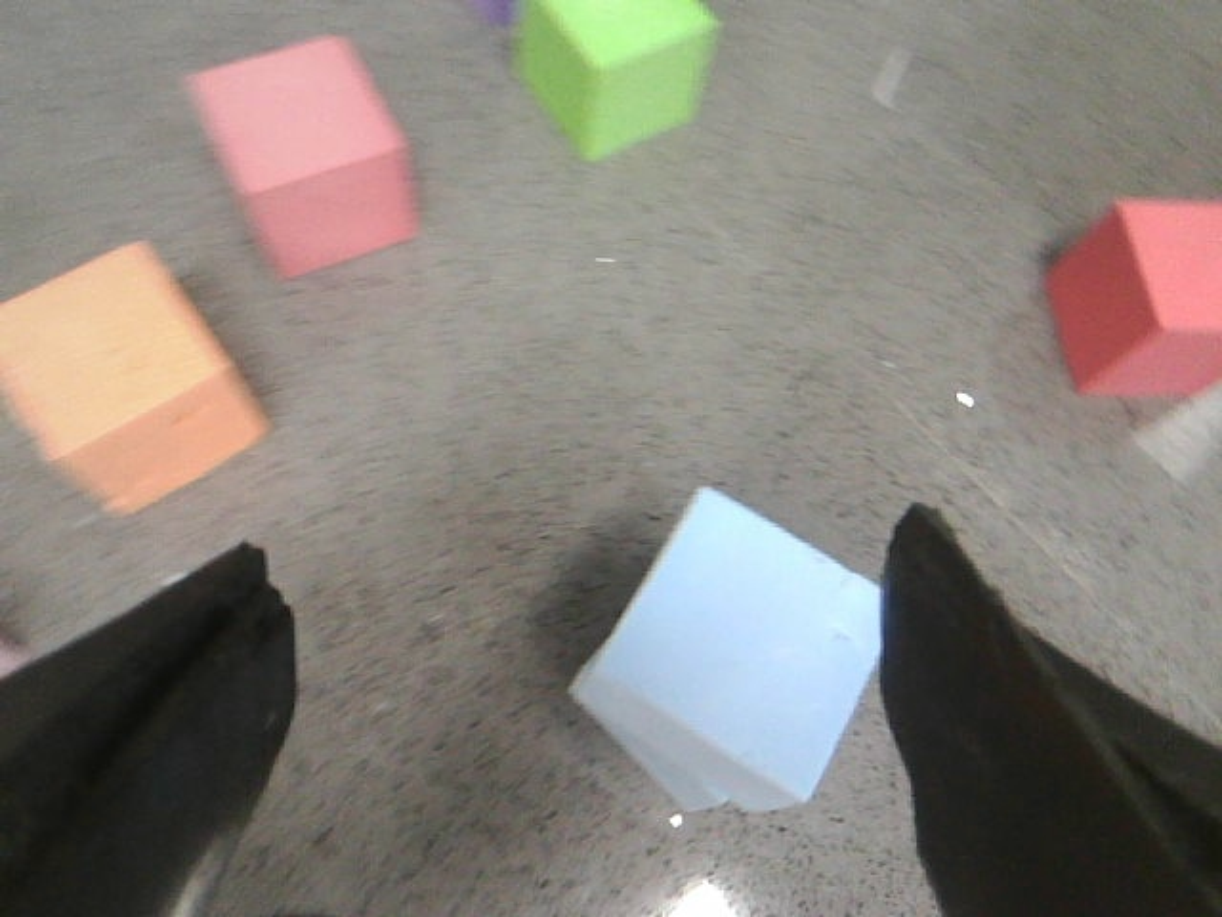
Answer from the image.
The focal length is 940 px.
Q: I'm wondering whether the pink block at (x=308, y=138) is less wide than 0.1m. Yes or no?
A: Yes.
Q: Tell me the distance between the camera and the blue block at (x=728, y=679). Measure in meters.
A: Approx. 0.232m.
